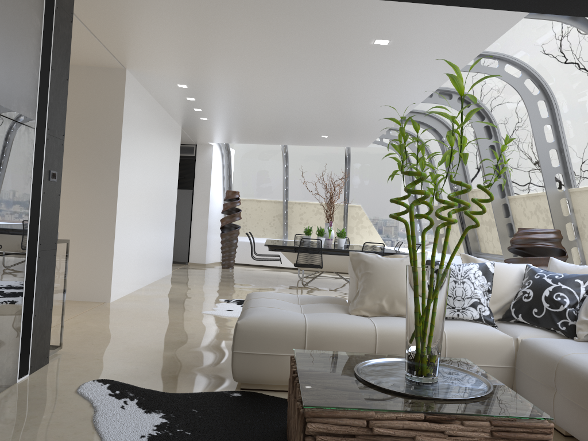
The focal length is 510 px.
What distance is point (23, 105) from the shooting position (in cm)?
303

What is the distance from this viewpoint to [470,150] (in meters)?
8.61

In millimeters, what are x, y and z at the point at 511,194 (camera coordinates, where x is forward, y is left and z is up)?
(7483, -3202, 384)

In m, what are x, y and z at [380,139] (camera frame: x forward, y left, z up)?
(11.40, -1.95, 1.82)

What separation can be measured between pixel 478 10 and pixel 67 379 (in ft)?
13.3

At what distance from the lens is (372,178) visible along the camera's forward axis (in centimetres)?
1244

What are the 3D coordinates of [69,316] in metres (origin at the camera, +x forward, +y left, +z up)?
(5.29, 2.33, -1.00)

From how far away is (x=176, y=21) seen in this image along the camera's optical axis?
4.69 m

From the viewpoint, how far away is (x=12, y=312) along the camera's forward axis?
10.1 ft

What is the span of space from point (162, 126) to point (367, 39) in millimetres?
4655

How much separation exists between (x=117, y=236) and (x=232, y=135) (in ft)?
15.6

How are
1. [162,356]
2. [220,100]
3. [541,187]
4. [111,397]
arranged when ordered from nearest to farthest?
[111,397], [162,356], [541,187], [220,100]

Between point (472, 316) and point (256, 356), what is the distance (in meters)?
1.55

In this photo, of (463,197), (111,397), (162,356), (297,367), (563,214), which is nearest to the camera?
(297,367)

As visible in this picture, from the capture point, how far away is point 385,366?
8.27 ft

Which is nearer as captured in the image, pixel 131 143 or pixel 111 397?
pixel 111 397

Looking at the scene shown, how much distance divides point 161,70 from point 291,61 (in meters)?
1.75

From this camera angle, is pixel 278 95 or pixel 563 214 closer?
pixel 563 214

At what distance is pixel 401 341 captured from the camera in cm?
330

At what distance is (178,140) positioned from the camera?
988 cm

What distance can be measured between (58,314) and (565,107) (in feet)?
18.4

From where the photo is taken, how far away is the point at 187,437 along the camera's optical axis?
8.25 feet

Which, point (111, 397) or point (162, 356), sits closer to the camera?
point (111, 397)
